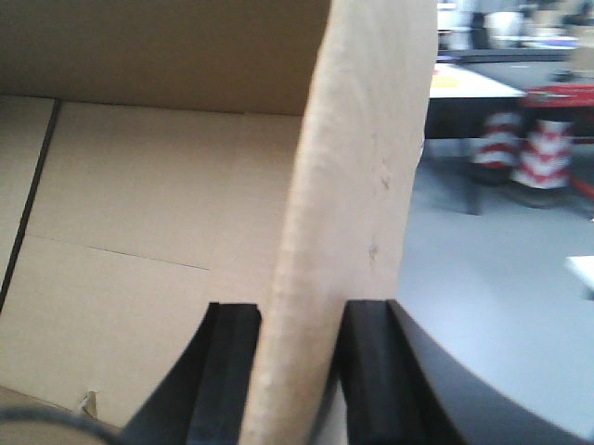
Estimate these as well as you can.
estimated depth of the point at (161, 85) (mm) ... 336
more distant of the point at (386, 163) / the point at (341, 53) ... point at (386, 163)
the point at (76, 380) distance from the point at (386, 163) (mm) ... 327
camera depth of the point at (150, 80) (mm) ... 331
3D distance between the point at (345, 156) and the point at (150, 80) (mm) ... 269
